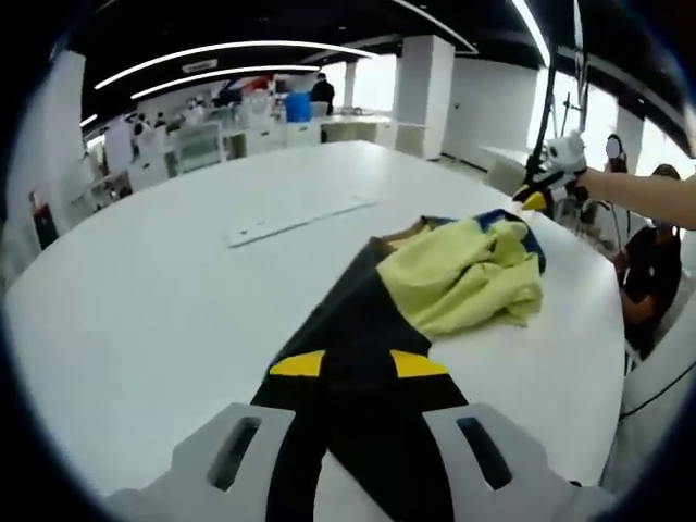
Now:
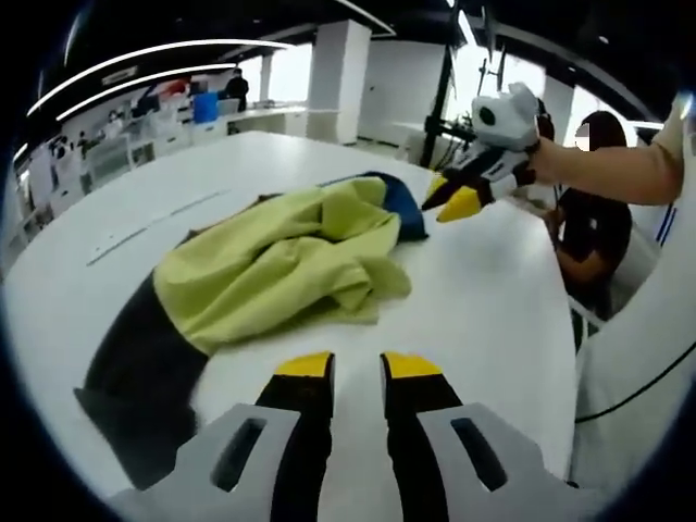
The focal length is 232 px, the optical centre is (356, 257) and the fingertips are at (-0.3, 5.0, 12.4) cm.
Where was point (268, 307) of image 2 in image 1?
[476, 309]
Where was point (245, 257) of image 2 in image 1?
[457, 272]
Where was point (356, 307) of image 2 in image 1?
[518, 315]
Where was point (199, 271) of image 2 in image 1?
[426, 278]
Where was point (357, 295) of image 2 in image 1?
[522, 307]
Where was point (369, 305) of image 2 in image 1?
[522, 314]
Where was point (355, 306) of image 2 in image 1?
[518, 314]
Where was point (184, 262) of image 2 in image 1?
[404, 268]
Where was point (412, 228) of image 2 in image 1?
[539, 262]
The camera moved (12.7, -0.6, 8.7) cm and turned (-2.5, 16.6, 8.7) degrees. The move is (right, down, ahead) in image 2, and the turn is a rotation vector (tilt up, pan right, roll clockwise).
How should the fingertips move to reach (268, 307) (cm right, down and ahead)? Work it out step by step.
Same point in image 1: (476, 309)
Lens distortion: too large to triangulate
Estimated depth ≈ 15.3 cm
Right of the camera ≈ -6.3 cm
Down from the camera ≈ 3.6 cm
Offset = (right, down, depth) - fingertips = (-6.3, 3.6, 15.3) - (-0.3, 5.0, 12.4) = (-6.0, -1.4, 2.9) cm
Between the fingers? no
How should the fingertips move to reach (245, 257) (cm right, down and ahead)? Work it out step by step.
Same point in image 1: (457, 272)
Lens distortion: too large to triangulate
Estimated depth ≈ 17.1 cm
Right of the camera ≈ -9.0 cm
Down from the camera ≈ 0.0 cm
Offset = (right, down, depth) - fingertips = (-9.0, 0.0, 17.1) - (-0.3, 5.0, 12.4) = (-8.7, -5.0, 4.7) cm
Between the fingers? no
